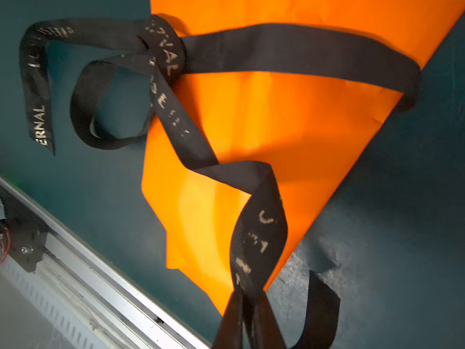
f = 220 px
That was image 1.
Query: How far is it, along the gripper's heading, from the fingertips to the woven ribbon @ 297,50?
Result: 4 inches
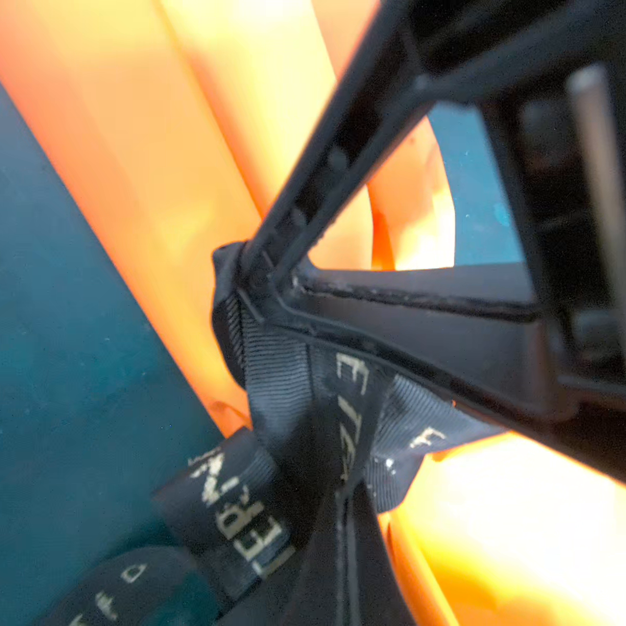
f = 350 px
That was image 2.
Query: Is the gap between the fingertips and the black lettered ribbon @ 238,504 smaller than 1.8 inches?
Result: Yes
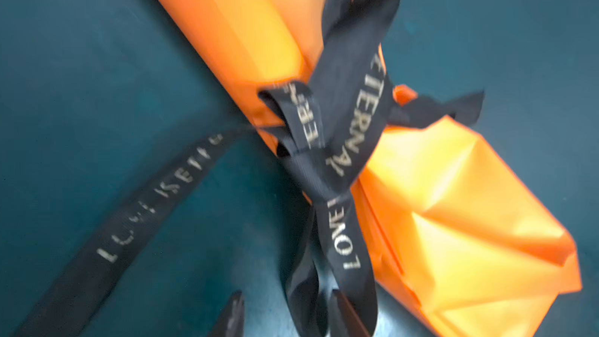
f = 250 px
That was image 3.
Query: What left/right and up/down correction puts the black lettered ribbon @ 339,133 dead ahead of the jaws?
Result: Right by 1 inch, then up by 2 inches
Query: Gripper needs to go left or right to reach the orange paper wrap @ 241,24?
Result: Left
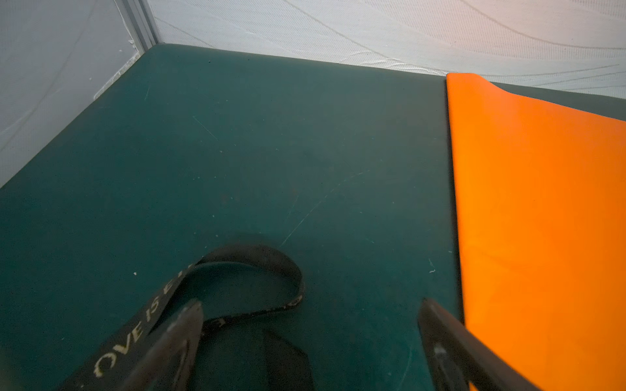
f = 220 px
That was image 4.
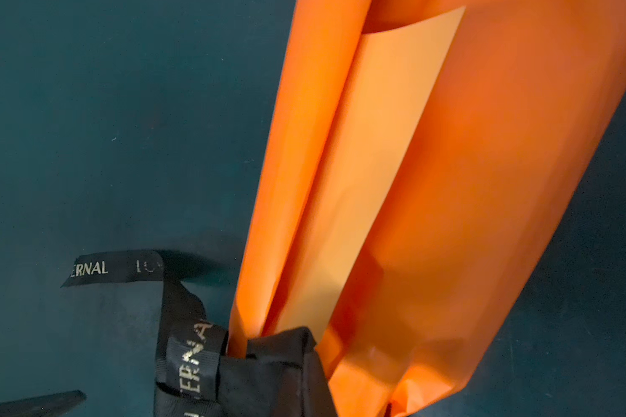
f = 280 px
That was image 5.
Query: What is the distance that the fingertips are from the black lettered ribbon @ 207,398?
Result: 2 inches
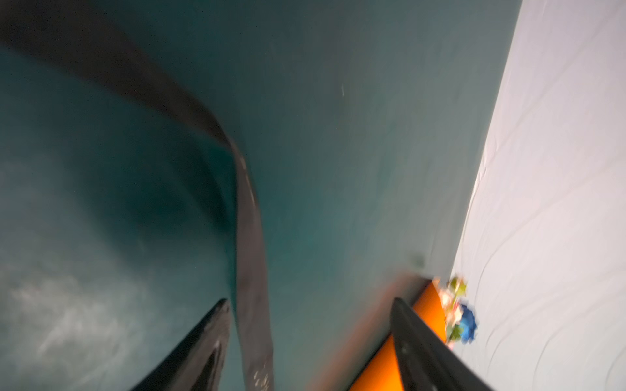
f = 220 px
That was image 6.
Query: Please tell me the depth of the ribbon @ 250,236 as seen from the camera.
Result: 5 inches
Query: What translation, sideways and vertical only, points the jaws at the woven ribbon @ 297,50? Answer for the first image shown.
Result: Right by 1 inch, then up by 4 inches
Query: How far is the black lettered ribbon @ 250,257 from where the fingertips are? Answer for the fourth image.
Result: 3 inches
